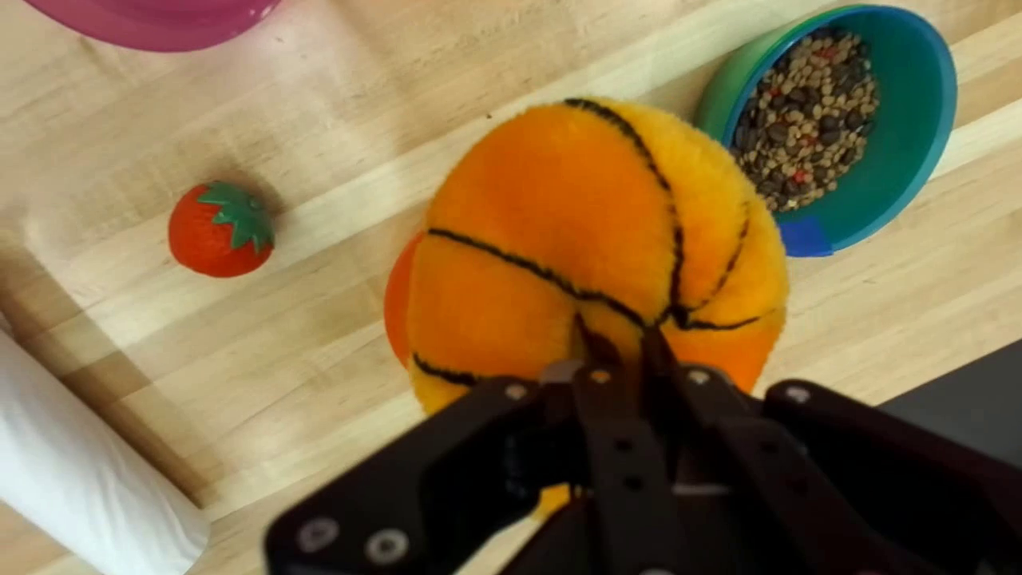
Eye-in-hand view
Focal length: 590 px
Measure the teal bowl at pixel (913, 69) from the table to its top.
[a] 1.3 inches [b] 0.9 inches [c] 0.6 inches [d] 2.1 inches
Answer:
d
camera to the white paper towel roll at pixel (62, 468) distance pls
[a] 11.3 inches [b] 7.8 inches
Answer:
a
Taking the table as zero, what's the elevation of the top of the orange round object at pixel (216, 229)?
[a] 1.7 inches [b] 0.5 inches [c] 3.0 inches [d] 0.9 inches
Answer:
a
